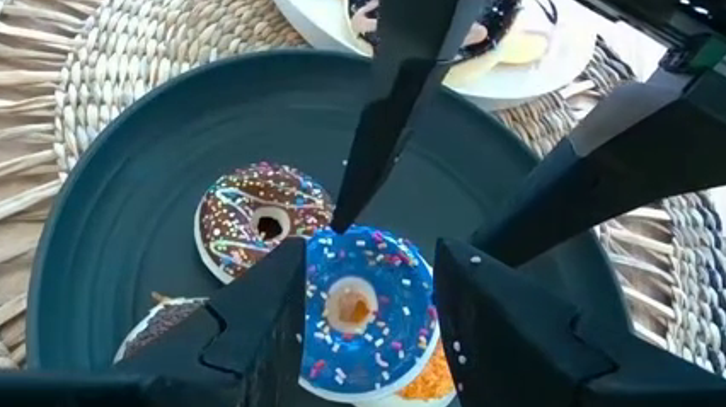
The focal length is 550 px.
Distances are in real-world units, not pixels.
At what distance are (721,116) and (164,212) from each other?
0.509ft

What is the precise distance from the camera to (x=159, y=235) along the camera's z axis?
17.9 cm

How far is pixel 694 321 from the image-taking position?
25.6 centimetres

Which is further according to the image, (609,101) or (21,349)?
(21,349)

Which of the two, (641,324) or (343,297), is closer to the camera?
(343,297)

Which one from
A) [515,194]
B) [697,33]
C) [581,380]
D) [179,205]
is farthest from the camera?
[179,205]

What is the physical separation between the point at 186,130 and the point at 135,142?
2.2cm

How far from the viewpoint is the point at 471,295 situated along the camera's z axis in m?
0.082

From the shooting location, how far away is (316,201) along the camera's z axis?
0.189m

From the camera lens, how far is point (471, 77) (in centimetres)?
25.0

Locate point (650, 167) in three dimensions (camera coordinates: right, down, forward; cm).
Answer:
(5.5, -0.7, 11.2)

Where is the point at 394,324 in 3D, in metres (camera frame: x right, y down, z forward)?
(0.008, 0.032, 0.152)

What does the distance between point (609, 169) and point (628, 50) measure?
280 mm

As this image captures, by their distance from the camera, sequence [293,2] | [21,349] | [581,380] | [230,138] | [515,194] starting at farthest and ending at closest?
1. [293,2]
2. [230,138]
3. [21,349]
4. [515,194]
5. [581,380]

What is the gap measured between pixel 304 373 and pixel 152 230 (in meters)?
0.072

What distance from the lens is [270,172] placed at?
7.54 inches

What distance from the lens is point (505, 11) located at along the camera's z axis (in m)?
0.241

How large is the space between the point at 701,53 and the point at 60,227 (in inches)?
6.33

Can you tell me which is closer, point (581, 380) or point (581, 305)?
point (581, 380)

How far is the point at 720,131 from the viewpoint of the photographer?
0.102m

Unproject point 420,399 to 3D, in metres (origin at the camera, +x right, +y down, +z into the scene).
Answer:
(0.016, 0.057, 0.166)

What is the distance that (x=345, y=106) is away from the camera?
23.1cm

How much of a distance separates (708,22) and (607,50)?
0.828ft
